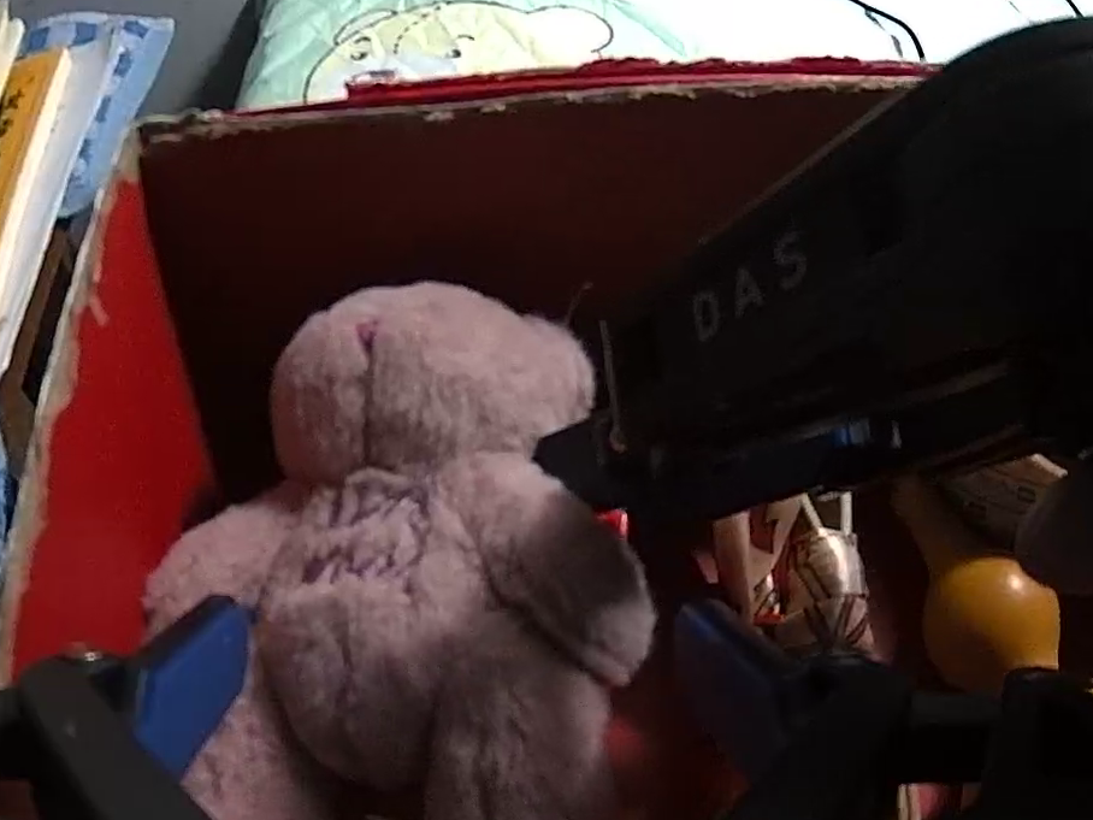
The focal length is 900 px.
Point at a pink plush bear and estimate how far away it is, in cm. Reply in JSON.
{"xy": [452, 618], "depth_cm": 15.4}
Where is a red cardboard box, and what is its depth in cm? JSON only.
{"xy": [551, 200], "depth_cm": 20.2}
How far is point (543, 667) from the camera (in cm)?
15.0
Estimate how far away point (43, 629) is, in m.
0.123
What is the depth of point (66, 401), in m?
0.141
